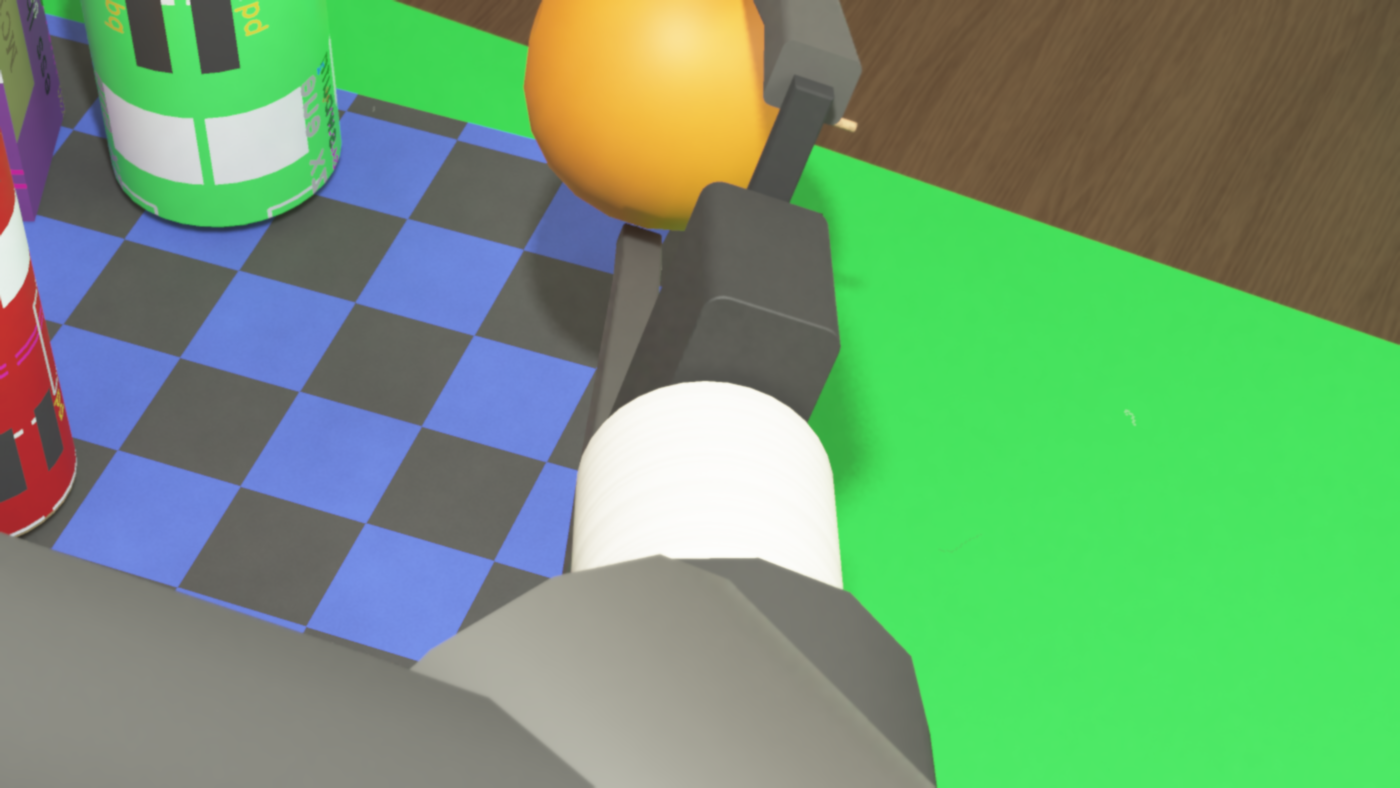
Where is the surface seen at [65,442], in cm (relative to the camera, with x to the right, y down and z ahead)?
(-17.4, 1.3, 75.0)

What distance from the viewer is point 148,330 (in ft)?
2.647

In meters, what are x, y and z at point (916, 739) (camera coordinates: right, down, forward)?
(0.034, 0.054, 0.429)

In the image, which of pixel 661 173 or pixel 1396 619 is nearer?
pixel 661 173

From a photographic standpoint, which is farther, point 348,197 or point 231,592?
point 348,197

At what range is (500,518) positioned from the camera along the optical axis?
76.0 cm

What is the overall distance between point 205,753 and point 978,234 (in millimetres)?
524

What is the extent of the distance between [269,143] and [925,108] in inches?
46.10

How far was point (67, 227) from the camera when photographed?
2.742 ft

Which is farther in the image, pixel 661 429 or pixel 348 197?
pixel 348 197

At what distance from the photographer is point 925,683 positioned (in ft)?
2.379

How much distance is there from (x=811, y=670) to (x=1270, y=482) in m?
0.389

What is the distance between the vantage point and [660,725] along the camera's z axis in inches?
14.89

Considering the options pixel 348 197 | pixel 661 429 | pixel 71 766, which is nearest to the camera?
pixel 71 766

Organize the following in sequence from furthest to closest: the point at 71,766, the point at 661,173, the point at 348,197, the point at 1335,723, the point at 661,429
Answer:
the point at 348,197, the point at 1335,723, the point at 661,173, the point at 661,429, the point at 71,766

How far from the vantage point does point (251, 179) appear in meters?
0.817

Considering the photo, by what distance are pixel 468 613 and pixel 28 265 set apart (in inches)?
5.81

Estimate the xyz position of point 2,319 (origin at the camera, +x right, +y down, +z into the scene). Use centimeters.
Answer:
(-17.7, -1.9, 69.6)

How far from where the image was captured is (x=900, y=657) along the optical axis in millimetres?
445

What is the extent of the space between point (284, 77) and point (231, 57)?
0.021 meters

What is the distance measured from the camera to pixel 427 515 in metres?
0.761

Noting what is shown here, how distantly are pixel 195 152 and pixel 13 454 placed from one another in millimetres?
122

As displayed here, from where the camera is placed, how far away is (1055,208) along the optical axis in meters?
1.872
